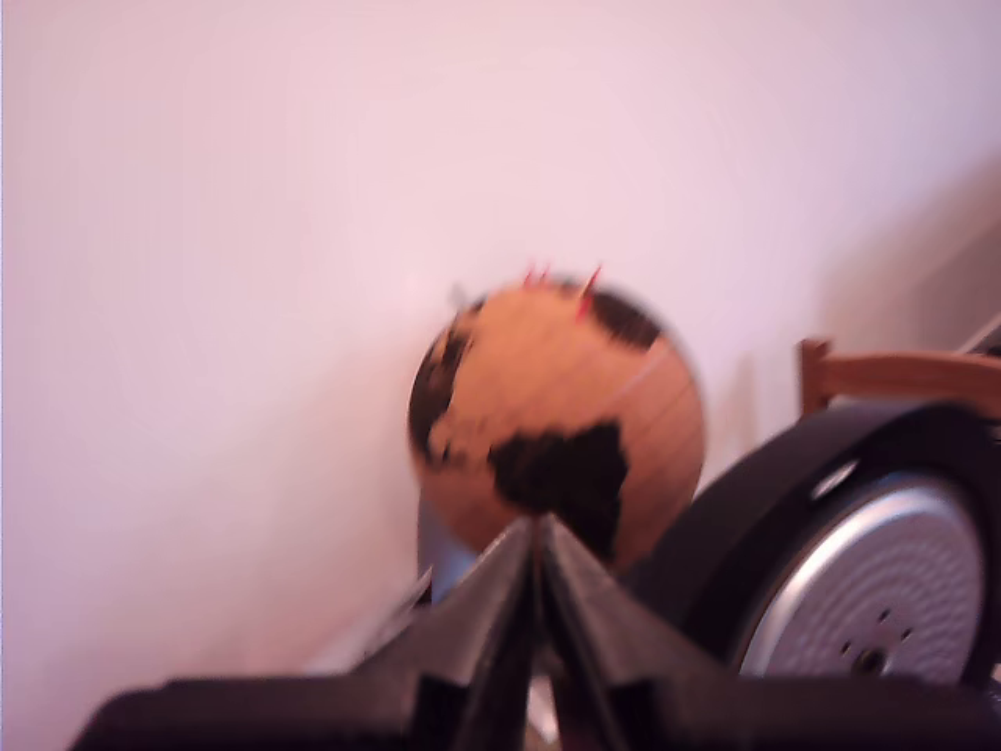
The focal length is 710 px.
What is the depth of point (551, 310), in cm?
51.4
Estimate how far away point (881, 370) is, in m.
0.836
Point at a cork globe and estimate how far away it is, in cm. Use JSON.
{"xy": [554, 399], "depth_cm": 48.3}
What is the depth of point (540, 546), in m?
0.117
